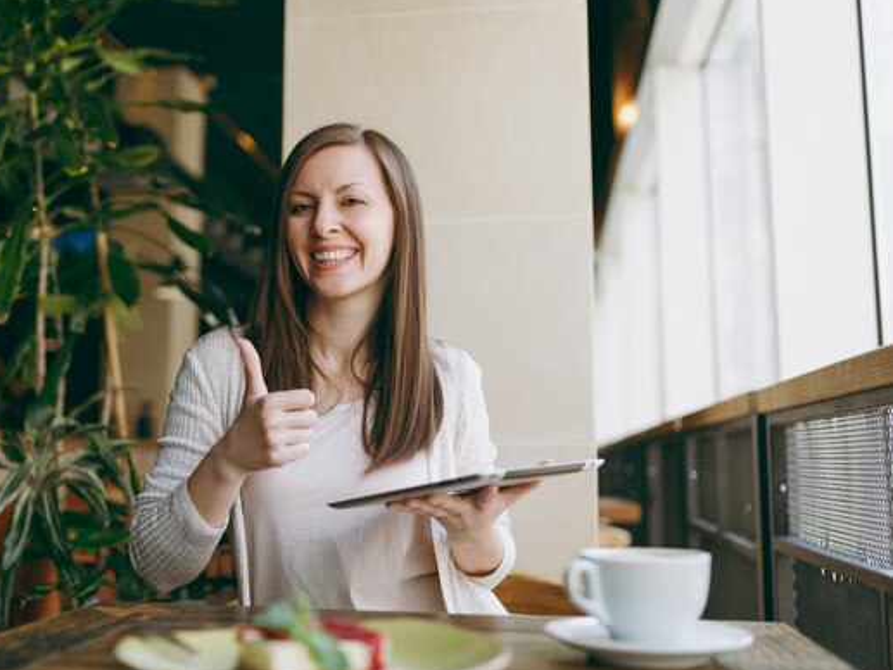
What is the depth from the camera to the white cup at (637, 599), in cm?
80.9
